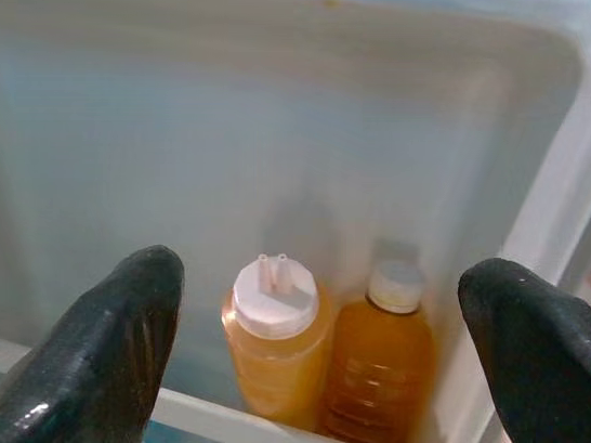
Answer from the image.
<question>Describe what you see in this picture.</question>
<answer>Two bottles with white tops, both looking orange or amber, stand side by side in a pale bin-like container, with two dark gripper fingers in the foreground.</answer>
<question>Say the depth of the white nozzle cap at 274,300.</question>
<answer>204 millimeters</answer>
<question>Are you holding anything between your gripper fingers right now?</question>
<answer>No, nothing is held between my gripper fingers.</answer>
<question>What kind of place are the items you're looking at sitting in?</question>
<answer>A pale, bin-like container</answer>
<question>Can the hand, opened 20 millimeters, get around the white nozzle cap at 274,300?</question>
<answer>no</answer>
